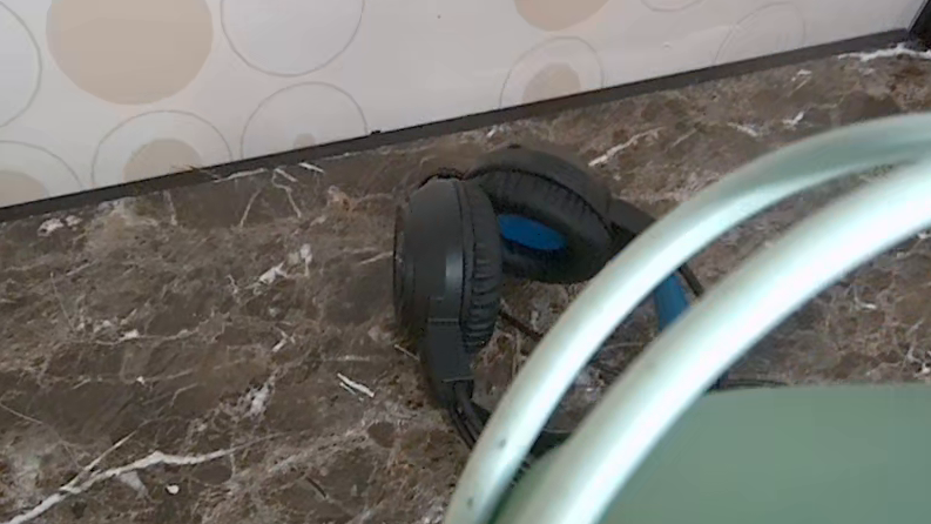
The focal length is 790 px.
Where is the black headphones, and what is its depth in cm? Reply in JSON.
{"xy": [526, 215], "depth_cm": 48.1}
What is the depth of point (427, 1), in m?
0.597
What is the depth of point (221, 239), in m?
0.550
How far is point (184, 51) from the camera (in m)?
0.552
